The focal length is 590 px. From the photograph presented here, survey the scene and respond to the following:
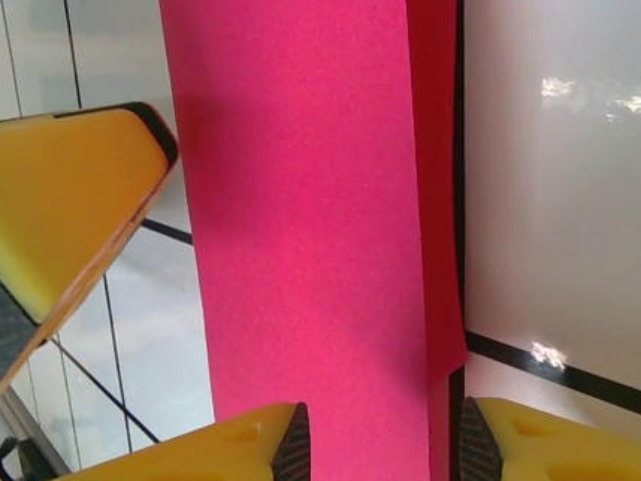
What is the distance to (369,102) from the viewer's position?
0.334ft

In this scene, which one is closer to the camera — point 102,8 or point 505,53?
point 505,53

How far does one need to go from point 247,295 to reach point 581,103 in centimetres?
9.6

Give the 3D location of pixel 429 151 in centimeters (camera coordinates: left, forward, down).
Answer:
(-1.8, 9.7, -1.5)

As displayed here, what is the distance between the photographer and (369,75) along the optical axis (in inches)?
3.94

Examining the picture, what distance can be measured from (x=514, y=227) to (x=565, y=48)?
30 millimetres

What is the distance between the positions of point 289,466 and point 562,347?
0.047 metres

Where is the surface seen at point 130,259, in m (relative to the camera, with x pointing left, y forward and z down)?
(0.075, 0.243, 0.007)

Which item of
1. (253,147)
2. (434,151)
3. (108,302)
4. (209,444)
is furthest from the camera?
(108,302)

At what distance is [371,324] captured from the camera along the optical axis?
0.380 ft

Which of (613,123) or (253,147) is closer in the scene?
(613,123)

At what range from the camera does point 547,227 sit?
92mm

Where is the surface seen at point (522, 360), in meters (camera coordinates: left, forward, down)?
(-0.035, 0.101, 0.021)

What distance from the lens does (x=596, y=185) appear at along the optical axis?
0.274 ft

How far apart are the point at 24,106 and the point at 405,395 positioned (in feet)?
0.948

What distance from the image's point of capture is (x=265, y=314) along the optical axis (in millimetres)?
148

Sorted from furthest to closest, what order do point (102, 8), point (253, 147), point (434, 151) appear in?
point (102, 8)
point (253, 147)
point (434, 151)

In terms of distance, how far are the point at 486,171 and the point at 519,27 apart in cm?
2.4

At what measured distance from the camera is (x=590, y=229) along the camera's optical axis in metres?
0.086

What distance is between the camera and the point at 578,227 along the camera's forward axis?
0.286 ft

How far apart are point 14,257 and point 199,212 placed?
0.206 feet

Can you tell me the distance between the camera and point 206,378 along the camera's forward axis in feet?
0.685

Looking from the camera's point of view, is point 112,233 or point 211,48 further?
point 211,48
